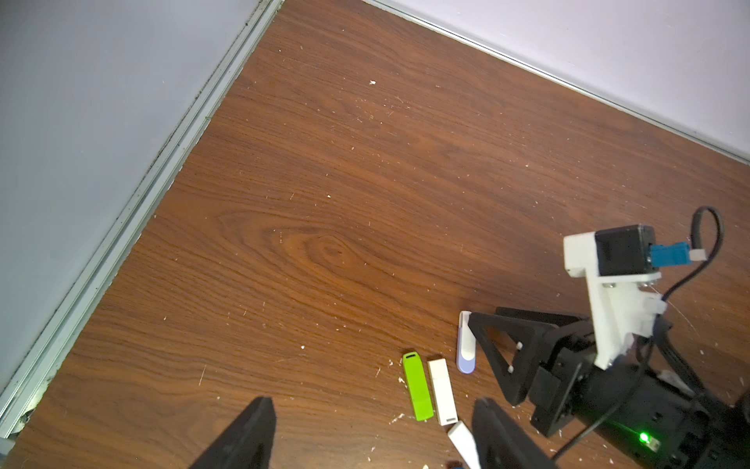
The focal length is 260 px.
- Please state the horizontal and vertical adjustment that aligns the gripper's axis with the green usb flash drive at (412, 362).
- right: 3.8 centimeters / down: 12.5 centimeters
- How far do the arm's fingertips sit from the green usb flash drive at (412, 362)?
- 17.9 centimeters
